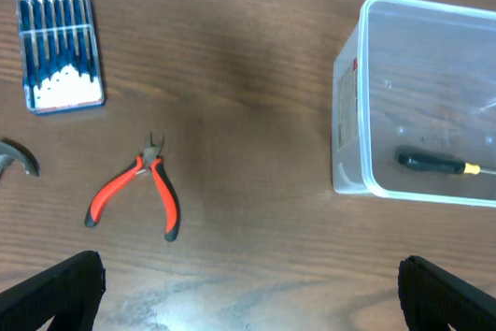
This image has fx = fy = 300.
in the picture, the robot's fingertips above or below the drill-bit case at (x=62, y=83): below
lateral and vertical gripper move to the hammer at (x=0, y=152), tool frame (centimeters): left by 23.8 and down by 4.4
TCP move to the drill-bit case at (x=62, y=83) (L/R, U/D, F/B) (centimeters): left by 19.8, up by 0.9 and forward by 24.5
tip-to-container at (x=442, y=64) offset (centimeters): right by 22.7, up by 1.9 and forward by 30.6
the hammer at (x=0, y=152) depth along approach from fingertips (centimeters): 18.7
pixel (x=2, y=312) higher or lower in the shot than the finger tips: lower
